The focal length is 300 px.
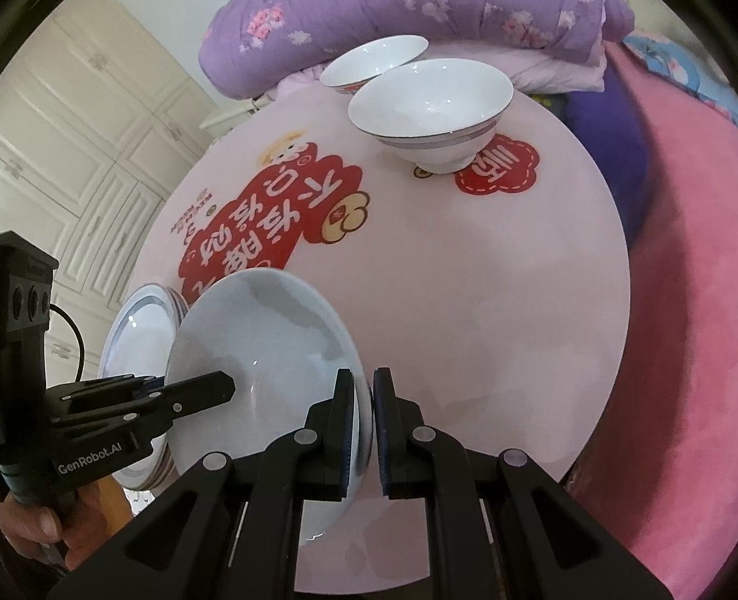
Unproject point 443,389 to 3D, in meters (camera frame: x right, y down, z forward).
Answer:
(0.040, 0.048, 0.150)

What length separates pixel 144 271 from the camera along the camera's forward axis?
1.131 ft

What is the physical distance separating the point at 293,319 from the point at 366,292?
5.6 centimetres

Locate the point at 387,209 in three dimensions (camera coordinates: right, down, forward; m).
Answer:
(0.014, -0.067, 0.212)

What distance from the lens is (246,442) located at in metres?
0.154

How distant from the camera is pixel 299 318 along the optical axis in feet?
0.491

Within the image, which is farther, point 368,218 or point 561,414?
point 368,218

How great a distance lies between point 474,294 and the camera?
164mm

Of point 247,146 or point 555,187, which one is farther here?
point 247,146

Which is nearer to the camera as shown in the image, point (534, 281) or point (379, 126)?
point (534, 281)

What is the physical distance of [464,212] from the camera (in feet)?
0.610

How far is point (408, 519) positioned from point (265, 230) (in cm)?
25.2

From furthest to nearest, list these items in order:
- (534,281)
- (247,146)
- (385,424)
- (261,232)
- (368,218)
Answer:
(247,146), (261,232), (368,218), (534,281), (385,424)

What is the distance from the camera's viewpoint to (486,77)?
6.12 inches

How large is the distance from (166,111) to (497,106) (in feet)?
6.701

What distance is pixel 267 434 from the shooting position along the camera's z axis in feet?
0.513

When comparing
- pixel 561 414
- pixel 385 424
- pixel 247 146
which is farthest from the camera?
pixel 247 146

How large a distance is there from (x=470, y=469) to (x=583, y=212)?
17.8 cm

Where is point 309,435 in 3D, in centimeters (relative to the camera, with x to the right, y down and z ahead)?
(-1.7, 3.8, 7.6)

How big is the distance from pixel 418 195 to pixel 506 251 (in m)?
0.078

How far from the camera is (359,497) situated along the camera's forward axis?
0.141 metres

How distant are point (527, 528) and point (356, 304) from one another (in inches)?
6.33

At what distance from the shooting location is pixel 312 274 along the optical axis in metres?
0.213
